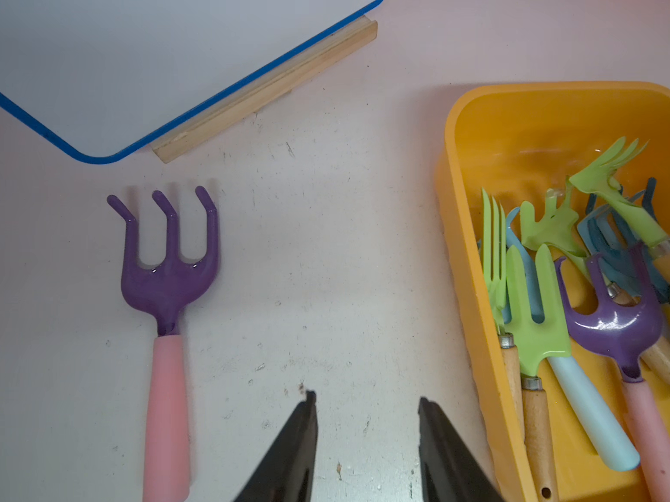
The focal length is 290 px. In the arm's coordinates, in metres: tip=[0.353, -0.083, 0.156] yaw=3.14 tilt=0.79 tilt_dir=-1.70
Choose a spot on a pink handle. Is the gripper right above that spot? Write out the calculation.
Pink handle: at (657, 445)
Spot straight below the gripper: (341, 381)
Error right in the image ≈ 0.242 m
Error up in the image ≈ -0.045 m
Image right, in the arm's axes = (cos(yaw), sin(yaw)) = (cos(3.14), sin(3.14)) = (-1.000, 0.002)
Image up, in the arm's axes = (-sin(yaw), cos(yaw)) = (-0.002, -1.000)
Move = error right · image right + error up · image up = 0.242 · (-1.000, 0.002) + (-0.045) · (-0.002, -1.000) = (-0.242, 0.045) m
Target = tip + move = (0.353, -0.083) + (-0.242, 0.045) = (0.111, -0.038) m
Length of the move = √((-0.242)² + 0.045²) = 0.246 m
Lined up (within 0.02 m)? 0.246 ≥ 0.02, so no
